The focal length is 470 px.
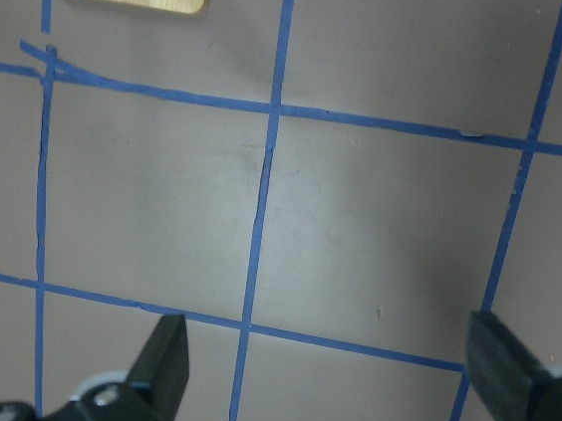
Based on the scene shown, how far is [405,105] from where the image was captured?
43.1cm

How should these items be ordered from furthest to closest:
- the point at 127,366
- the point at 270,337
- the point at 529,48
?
the point at 127,366 → the point at 270,337 → the point at 529,48

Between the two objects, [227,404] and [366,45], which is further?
[227,404]

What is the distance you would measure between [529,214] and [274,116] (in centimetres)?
26.0

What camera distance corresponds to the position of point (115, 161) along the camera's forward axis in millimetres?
488

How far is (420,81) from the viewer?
42.3 cm

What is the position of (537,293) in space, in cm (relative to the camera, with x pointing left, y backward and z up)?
(-25.2, -45.2, -8.1)

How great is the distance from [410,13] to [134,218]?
0.340 metres

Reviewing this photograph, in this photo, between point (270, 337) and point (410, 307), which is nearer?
point (410, 307)

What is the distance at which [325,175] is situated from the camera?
45.8 centimetres

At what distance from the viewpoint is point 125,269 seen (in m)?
0.516

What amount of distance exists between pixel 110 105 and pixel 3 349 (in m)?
0.330

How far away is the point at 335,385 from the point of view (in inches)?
20.08

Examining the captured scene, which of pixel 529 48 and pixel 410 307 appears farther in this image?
pixel 410 307

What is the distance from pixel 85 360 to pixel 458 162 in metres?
0.470

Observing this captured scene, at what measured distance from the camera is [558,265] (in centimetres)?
44.3

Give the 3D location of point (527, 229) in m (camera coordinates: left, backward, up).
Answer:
(-0.236, -0.439, -0.018)

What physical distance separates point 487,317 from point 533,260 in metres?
0.361

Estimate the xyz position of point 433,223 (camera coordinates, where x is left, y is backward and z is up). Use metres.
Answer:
(-0.149, -0.452, -0.013)

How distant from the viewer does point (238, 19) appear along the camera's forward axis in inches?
17.16

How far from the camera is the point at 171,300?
1.692 ft

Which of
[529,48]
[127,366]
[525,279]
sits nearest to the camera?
[529,48]

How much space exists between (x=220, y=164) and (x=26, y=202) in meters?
0.224
